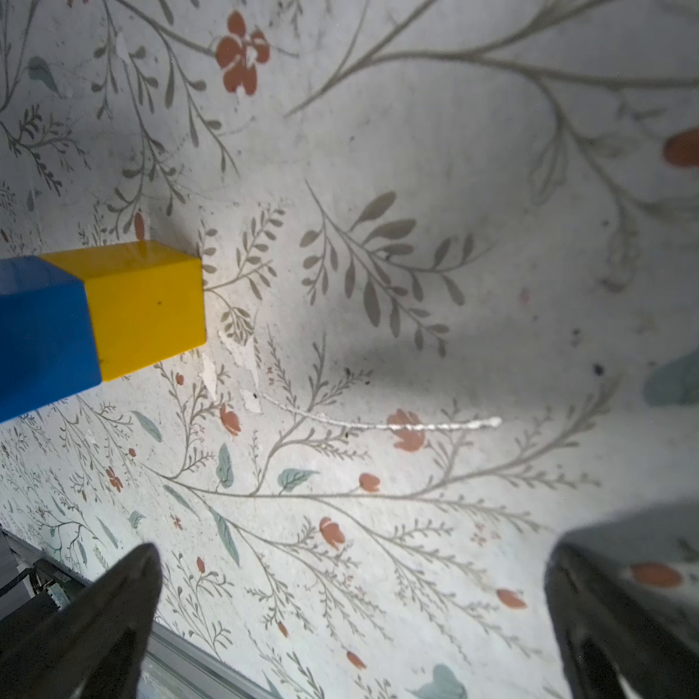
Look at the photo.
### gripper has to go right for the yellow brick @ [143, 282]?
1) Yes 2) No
2)

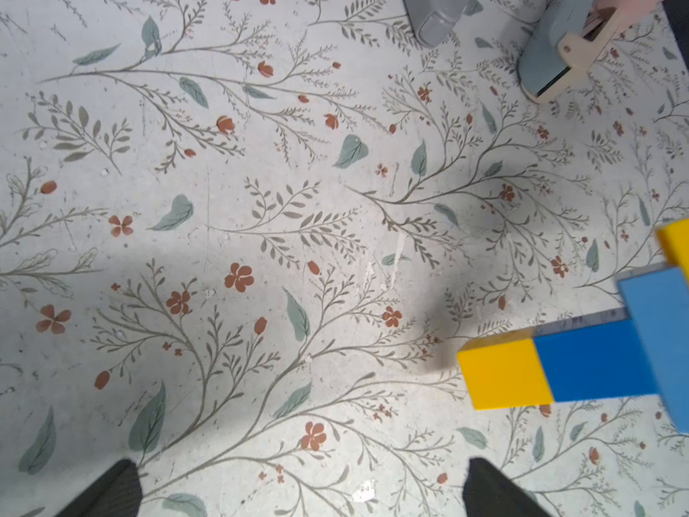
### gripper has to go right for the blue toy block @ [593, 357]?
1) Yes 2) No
1)

